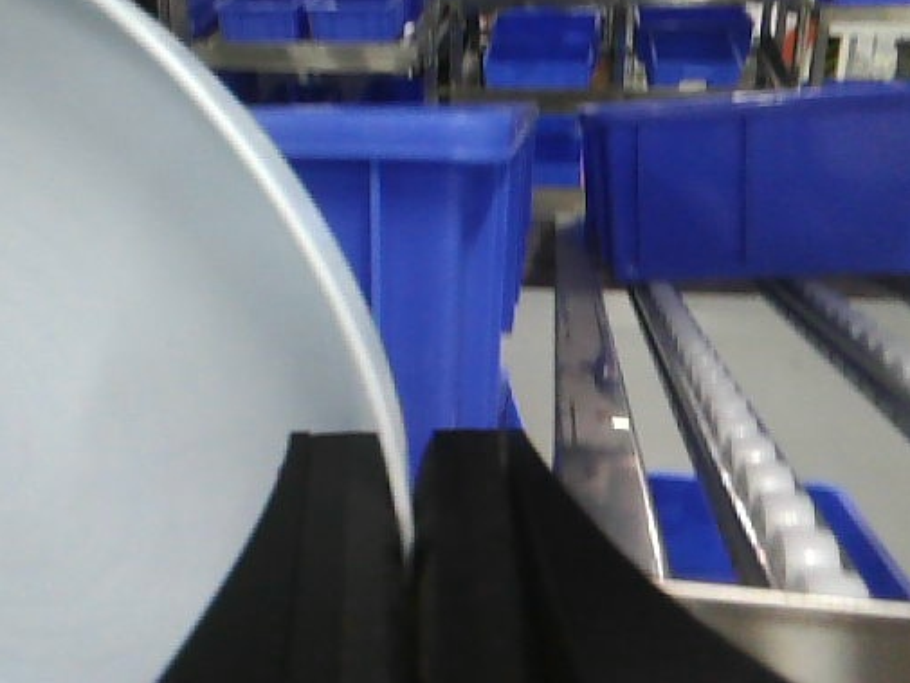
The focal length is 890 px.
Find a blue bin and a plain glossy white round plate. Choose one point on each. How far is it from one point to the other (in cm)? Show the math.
Blue bin: pixel (846, 179), depth ≈ 83.6 cm
Plain glossy white round plate: pixel (94, 305), depth ≈ 15.3 cm
Gap in the image plane ≈ 47.2 cm
Depth gap = 83.6 - 15.3 = 68.3 cm
Straight-line distance = √(gap in the image plane² + depth gap²) = √(47.2² + 68.3²) = 83.0 cm
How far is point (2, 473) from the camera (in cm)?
16.6
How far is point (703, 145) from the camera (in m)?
0.851
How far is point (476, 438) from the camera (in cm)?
11.5
